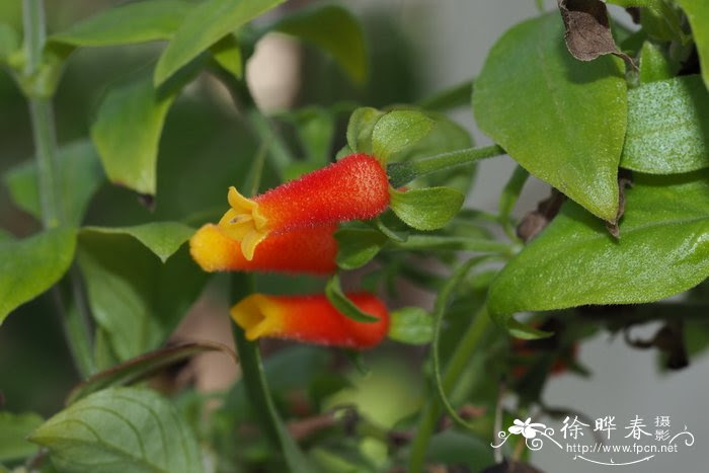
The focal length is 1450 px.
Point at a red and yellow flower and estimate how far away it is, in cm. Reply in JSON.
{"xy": [312, 319], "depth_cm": 24.8}
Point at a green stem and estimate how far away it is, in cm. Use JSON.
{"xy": [438, 163], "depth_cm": 22.0}
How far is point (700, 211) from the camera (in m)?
0.217
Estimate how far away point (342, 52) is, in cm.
30.2
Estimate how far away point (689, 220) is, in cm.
21.6
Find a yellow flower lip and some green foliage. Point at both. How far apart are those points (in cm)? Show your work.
Yellow flower lip: pixel (244, 222), depth ≈ 21.3 cm
Green foliage: pixel (556, 111), depth ≈ 21.3 cm
Difference in the image plane ≈ 4.9 cm
Depth difference = 21.3 − 21.3 = 0.0 cm
Distance = √(difference in the image plane² + depth difference²) = √(4.9² + 0.0²) = 4.9 cm
